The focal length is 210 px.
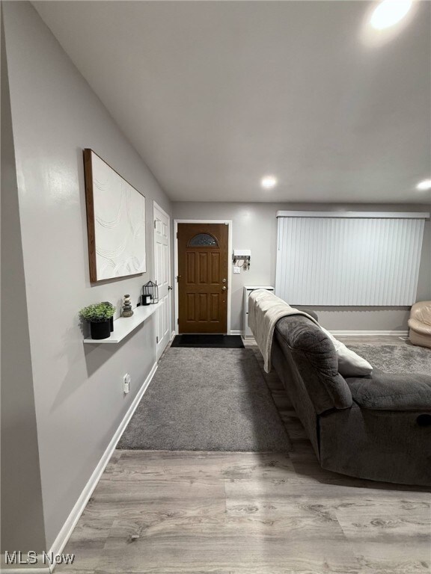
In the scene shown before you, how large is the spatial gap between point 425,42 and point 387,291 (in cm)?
387

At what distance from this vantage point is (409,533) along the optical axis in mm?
1082

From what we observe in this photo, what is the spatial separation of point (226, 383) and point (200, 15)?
2688 mm

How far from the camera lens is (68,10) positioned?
87cm

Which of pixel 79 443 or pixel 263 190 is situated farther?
pixel 263 190

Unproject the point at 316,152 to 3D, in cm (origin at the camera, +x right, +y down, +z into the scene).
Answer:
(96, -129, 202)

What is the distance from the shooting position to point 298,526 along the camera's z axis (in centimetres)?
110

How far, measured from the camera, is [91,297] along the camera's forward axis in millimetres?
1289

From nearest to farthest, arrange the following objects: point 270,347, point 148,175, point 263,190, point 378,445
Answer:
1. point 378,445
2. point 270,347
3. point 148,175
4. point 263,190

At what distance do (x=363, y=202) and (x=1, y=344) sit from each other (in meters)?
4.81

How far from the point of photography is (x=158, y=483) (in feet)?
4.25

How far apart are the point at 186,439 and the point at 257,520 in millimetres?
670

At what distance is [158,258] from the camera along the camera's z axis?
284 cm

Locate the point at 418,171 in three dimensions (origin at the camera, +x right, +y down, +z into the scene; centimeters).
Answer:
(232, -132, 240)

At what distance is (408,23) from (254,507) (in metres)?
2.47

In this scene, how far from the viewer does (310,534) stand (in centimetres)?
106

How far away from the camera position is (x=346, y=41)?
38.9 inches

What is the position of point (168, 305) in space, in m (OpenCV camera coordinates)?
(-0.80, 0.31, 3.60)

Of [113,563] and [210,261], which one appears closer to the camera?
[113,563]

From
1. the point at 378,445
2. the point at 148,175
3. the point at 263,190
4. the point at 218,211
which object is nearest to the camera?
the point at 378,445

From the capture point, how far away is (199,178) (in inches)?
105

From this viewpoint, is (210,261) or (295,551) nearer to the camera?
(295,551)

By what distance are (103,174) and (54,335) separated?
1015 millimetres
